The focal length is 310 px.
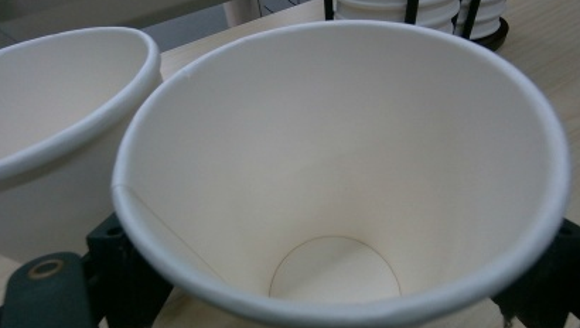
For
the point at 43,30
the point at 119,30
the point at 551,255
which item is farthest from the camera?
the point at 43,30

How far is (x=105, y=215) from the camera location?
94 mm

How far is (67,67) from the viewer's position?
128mm

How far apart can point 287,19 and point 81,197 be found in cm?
34.8

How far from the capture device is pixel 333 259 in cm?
15.2

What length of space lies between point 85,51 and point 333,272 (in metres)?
0.146

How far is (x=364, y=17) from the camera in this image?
0.191 metres

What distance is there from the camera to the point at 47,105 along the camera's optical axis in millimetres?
129

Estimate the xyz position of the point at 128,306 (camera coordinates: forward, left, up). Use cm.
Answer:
(6.9, 3.6, -3.2)

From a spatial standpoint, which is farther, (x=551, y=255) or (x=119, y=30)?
(x=119, y=30)

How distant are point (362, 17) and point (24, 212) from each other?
191 mm

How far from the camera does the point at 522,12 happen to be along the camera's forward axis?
307mm

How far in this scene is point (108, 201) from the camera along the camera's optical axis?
3.58 inches

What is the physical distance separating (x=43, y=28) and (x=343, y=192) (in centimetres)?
162.6

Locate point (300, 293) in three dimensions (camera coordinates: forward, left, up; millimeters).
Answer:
(141, -5, -59)

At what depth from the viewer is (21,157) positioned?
0.070 meters

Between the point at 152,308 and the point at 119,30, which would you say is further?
the point at 119,30

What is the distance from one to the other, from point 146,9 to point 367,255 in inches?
64.28

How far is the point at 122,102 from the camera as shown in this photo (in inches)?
3.14

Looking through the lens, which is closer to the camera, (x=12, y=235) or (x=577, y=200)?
(x=12, y=235)

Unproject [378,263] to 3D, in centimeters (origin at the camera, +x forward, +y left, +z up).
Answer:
(14.5, -4.2, -4.7)

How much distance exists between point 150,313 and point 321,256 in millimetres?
93

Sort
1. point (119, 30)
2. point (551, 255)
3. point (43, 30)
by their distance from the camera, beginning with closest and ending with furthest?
point (551, 255), point (119, 30), point (43, 30)
